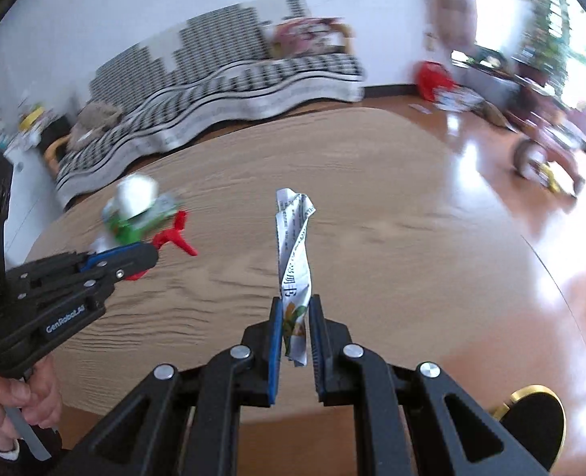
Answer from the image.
1. How much distance separates the camera from the twisted paper wrapper at (295,247)?
A. 54.8 cm
B. 26.8 cm
C. 13.1 cm
C
2. How much distance separates the camera from the spot at pixel (201,373)?
A. 14.1 cm
B. 30.3 cm
C. 6.6 cm
D. 64.9 cm
C
3. How much distance separates the camera from the spot at pixel (500,246)?
A. 10.5 cm
B. 5.1 cm
C. 2.5 cm
D. 21.4 cm
D
